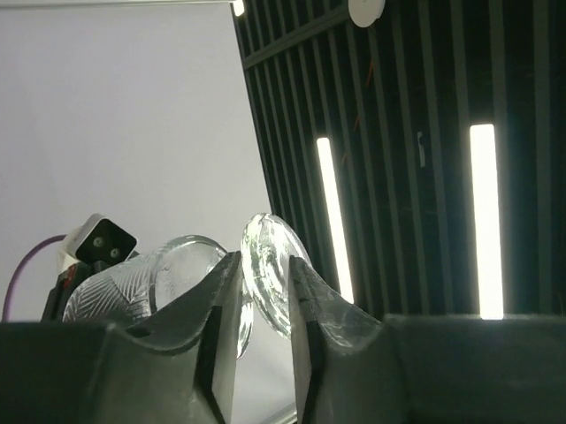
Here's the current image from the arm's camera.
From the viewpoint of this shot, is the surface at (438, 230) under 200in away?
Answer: Yep.
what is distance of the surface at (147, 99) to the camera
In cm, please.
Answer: I'd say 73.7cm.
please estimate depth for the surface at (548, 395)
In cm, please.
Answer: 3.1cm or so.
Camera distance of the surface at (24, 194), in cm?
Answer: Roughly 64.4cm.
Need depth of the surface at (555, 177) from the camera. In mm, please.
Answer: It's roughly 1403mm from the lens.
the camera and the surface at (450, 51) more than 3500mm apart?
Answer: Nope.
